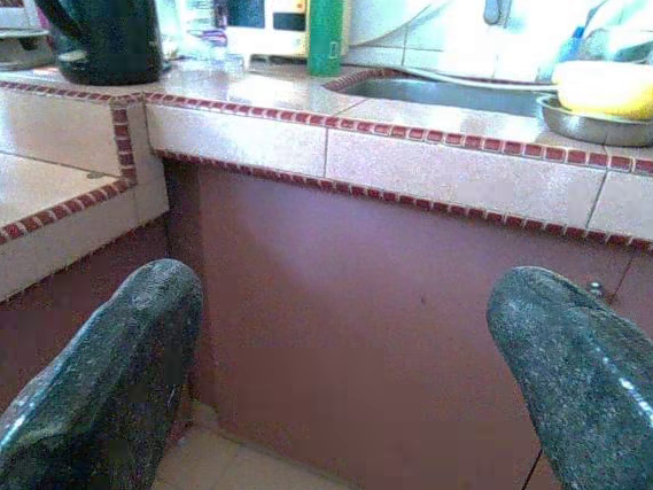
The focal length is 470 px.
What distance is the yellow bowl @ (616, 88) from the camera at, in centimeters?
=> 44 centimeters
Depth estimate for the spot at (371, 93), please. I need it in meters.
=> 0.91 meters
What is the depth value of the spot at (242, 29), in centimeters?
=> 92 centimeters
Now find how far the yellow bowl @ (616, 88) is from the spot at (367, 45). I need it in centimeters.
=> 66 centimeters
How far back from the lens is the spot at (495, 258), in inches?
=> 22 inches
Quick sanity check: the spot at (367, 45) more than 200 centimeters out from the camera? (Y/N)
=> N
